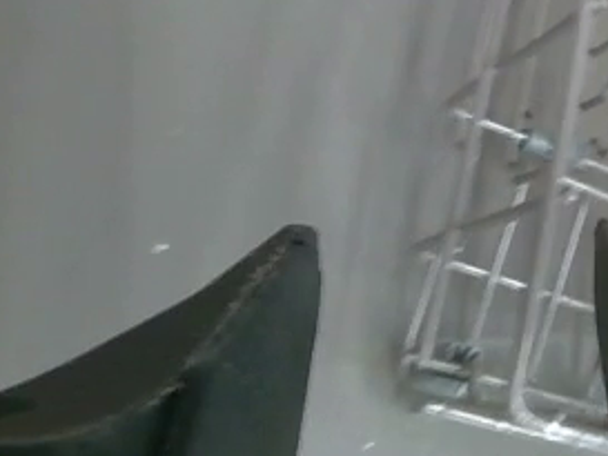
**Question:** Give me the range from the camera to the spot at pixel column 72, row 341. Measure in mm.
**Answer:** 360 millimetres

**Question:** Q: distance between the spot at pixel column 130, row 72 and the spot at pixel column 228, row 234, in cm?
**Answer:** 8.0 centimetres

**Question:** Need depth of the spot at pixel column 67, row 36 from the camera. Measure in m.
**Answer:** 0.374 metres

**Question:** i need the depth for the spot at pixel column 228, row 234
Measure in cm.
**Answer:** 37.6 centimetres

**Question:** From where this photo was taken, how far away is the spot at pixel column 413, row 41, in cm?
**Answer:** 40.4 centimetres

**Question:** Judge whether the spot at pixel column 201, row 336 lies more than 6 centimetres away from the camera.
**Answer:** yes

